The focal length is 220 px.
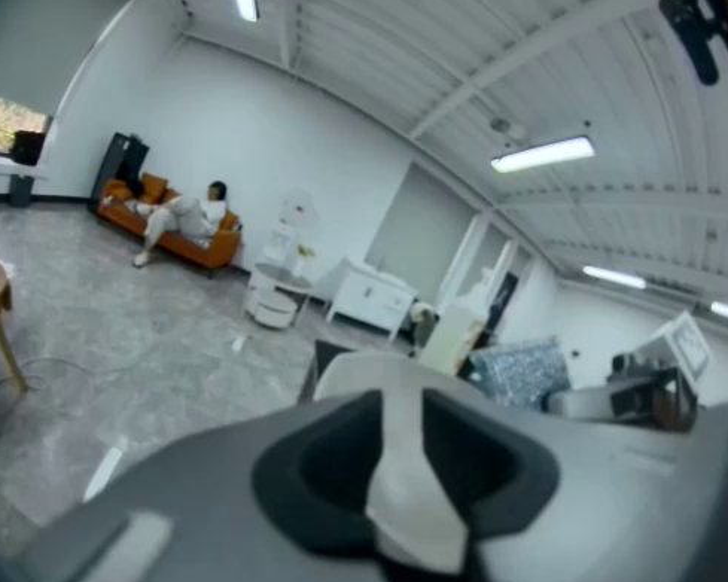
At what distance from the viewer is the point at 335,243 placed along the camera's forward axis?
2906mm

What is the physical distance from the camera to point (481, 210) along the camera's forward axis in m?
3.337

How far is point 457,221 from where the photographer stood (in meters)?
3.323

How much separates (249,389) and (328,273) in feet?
6.480

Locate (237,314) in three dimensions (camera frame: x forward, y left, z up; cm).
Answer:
(184.1, 108.5, -20.9)

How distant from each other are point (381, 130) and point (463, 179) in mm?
1398

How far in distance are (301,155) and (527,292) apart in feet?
15.547

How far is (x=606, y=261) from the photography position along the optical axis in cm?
243.8

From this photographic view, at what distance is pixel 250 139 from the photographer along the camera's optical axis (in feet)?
7.525

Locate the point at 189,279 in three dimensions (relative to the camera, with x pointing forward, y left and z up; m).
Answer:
(1.946, 1.691, 0.094)

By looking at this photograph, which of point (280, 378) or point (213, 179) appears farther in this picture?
point (213, 179)

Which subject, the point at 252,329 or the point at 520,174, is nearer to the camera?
the point at 252,329

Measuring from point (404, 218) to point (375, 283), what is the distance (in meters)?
1.112

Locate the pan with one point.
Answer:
[405, 494]

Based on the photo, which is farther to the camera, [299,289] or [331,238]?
[331,238]

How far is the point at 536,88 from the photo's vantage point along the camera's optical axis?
3.559ft

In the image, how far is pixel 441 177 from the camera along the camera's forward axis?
3.013 m

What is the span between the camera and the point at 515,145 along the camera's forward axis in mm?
1887
